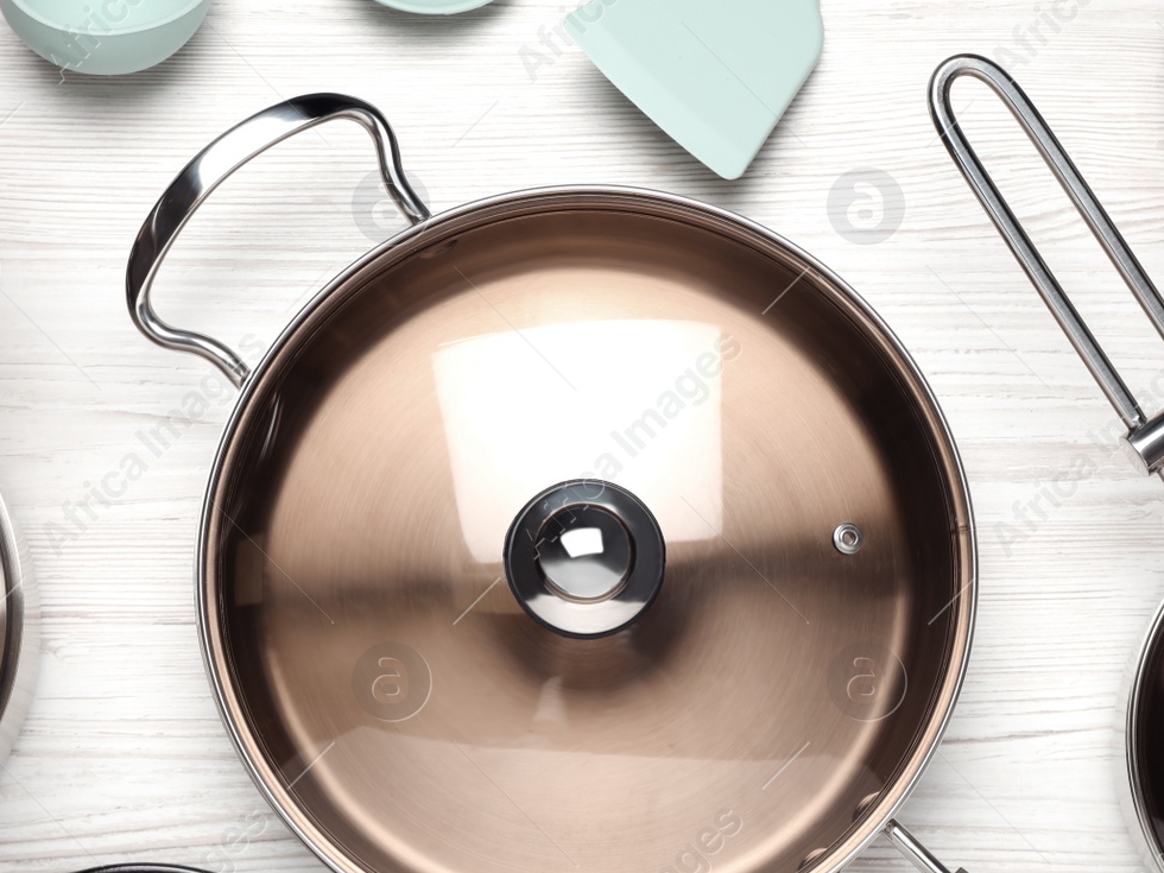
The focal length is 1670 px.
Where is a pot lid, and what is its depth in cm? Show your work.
Pixel: (584, 574)
Edge pixels: (248, 756), (927, 391)
Size in pixels = √((927 − 248)² + (756 − 391)²) = 771 px
Actual size ≈ 24.3 cm
Depth = focal length × actual size ÷ size in pixels = 1670 × 24.3 ÷ 771 = 52.6 cm
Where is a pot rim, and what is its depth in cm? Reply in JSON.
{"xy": [446, 232], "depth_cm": 53.6}
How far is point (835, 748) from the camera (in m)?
0.532
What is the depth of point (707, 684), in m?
0.521
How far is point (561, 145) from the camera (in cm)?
61.5
